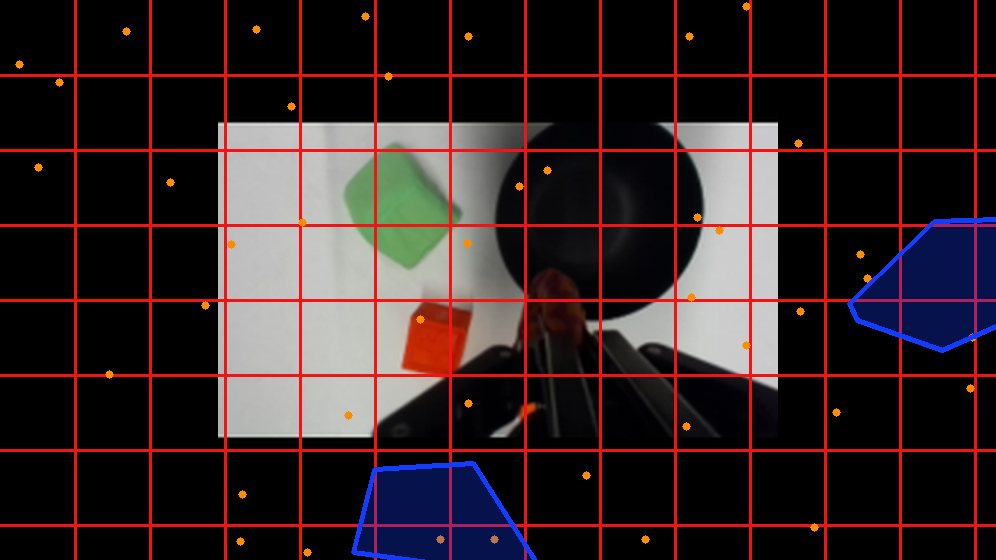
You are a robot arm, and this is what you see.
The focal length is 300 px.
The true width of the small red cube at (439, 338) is 0.053 m.
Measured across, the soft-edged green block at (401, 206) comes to 0.105 m.
